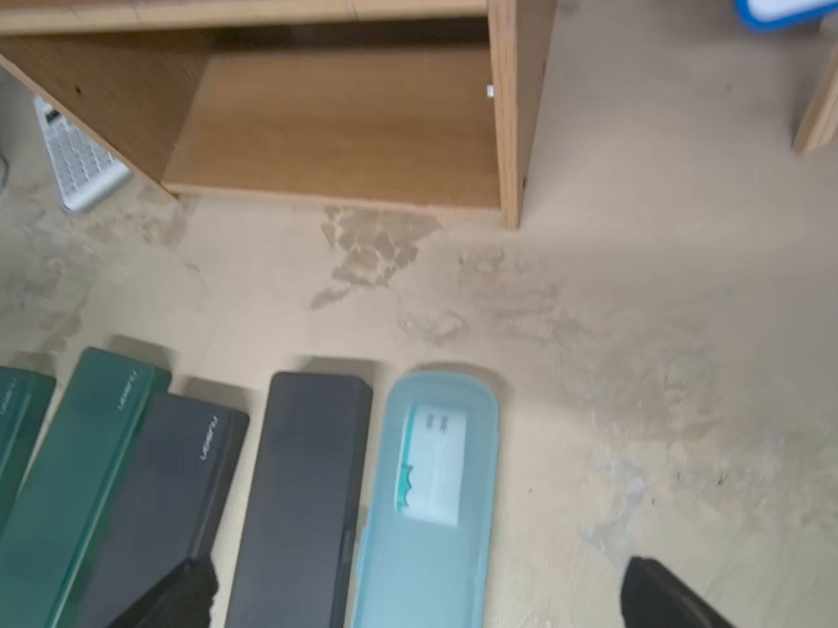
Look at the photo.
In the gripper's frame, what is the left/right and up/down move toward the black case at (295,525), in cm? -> Go 7.9 cm to the left and 13.2 cm down.
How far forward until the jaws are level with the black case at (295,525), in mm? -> Estimated 134 mm.
